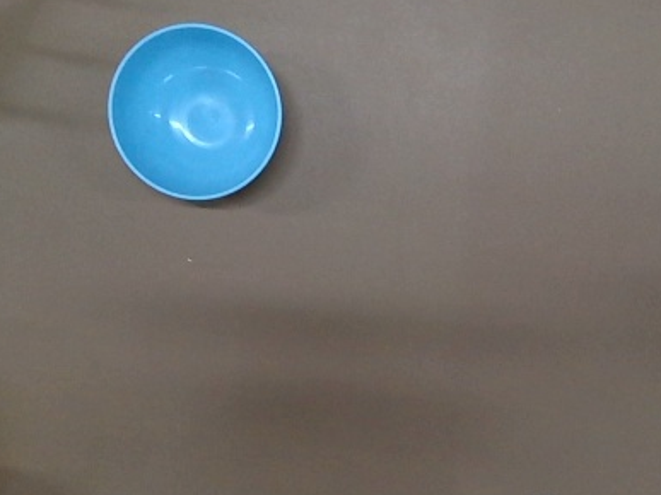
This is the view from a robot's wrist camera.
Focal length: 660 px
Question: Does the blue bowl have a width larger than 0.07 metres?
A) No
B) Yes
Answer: B

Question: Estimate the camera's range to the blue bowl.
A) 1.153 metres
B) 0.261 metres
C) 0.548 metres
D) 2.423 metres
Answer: C

